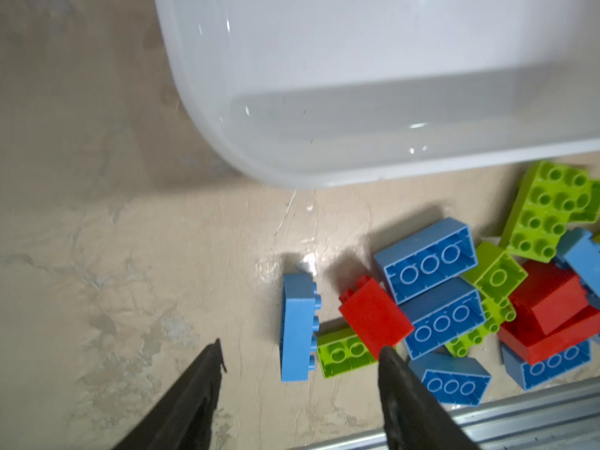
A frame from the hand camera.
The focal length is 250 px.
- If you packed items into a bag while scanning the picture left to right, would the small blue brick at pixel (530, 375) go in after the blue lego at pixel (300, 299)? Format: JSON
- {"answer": "yes"}
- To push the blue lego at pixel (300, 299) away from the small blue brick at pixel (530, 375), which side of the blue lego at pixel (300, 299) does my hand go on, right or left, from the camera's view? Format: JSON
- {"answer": "right"}
